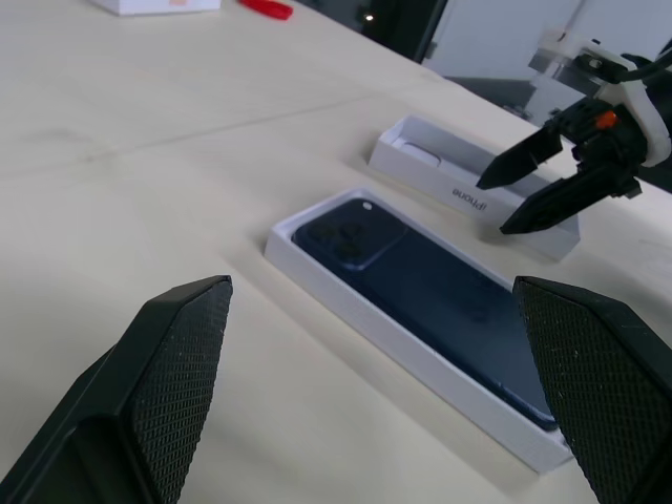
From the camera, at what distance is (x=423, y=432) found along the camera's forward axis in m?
0.17

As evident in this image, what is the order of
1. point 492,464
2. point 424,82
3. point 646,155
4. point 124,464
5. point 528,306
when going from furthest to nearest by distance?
point 424,82, point 646,155, point 492,464, point 528,306, point 124,464

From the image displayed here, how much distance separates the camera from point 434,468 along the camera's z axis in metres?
0.16

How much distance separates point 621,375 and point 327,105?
0.40 metres

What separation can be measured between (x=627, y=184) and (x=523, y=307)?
22.1 cm

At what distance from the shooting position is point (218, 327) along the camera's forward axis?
0.307ft

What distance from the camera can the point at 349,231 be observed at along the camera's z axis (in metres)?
0.23

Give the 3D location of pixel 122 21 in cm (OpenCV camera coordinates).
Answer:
(-23.9, -25.6, 43.8)

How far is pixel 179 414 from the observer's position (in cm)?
7.0

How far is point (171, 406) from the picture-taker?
2.65 inches

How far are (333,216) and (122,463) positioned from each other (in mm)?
192

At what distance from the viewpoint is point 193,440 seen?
3.02 inches

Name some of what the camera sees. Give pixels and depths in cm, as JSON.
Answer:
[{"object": "lid", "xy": [463, 182], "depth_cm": 32.8}]

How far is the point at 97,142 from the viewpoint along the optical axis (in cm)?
26.2

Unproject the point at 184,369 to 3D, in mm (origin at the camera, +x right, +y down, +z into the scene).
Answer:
(-28, 20, 72)

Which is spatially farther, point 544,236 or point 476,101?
point 476,101

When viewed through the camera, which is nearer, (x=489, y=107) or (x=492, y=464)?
(x=492, y=464)

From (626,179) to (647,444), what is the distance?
256 millimetres
